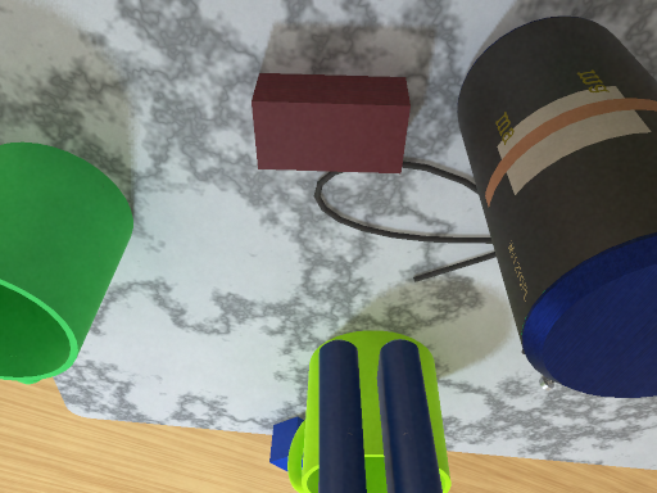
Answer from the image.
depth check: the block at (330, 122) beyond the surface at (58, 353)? no
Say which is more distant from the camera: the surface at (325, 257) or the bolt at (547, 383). the bolt at (547, 383)
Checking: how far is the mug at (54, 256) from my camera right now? approx. 8.1 inches
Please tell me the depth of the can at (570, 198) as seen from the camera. approx. 5.0 inches
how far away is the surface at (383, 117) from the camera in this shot approx. 7.7 inches
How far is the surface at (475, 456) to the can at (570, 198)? approx. 15.5 inches
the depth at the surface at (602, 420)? approx. 15.8 inches
